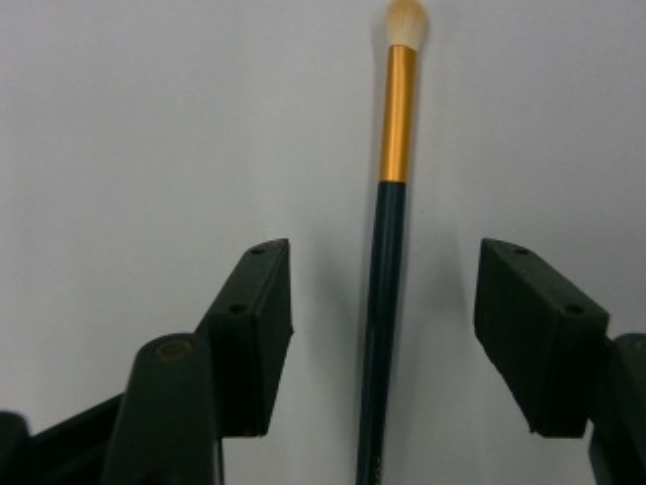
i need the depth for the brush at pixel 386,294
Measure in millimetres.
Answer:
116 millimetres
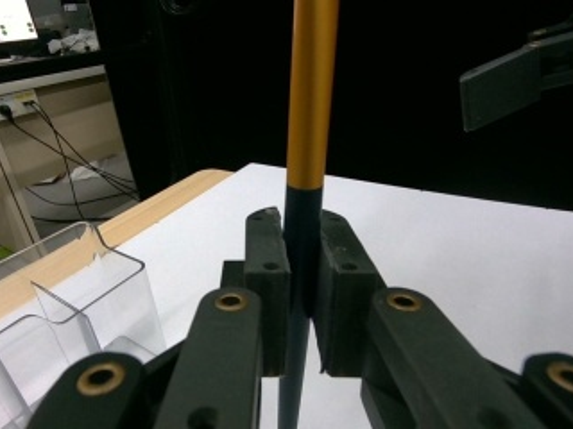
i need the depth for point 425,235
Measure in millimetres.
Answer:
402 millimetres
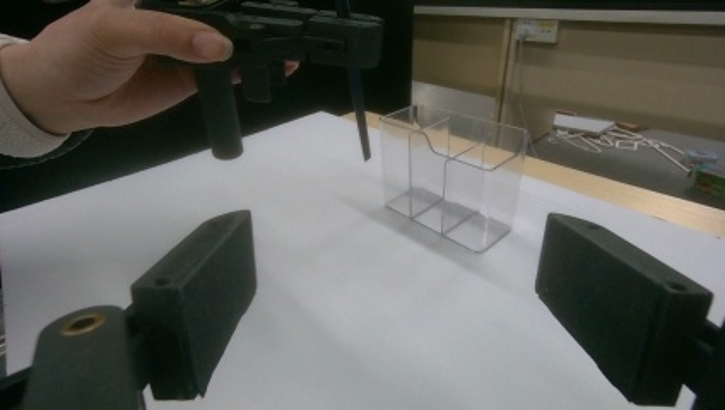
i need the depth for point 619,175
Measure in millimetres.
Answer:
1668 millimetres
